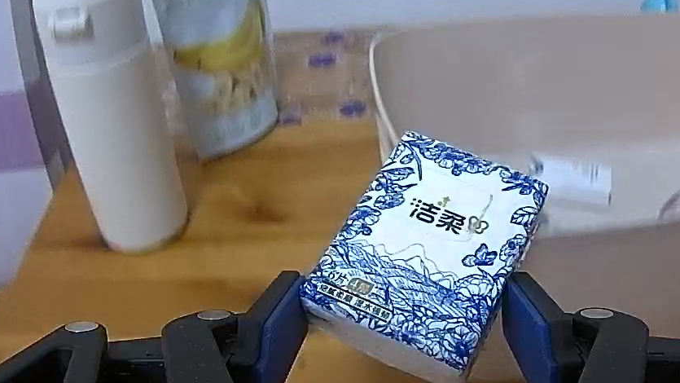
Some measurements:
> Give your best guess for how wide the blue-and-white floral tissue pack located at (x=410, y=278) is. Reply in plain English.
The physical width of the blue-and-white floral tissue pack located at (x=410, y=278) comes out to 4.2 centimetres.
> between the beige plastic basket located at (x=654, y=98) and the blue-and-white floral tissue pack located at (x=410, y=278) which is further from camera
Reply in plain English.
Of the beige plastic basket located at (x=654, y=98) and the blue-and-white floral tissue pack located at (x=410, y=278), the camera is farther from the beige plastic basket.
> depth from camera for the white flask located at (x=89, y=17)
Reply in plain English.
The depth at the white flask located at (x=89, y=17) is 28.0 centimetres.
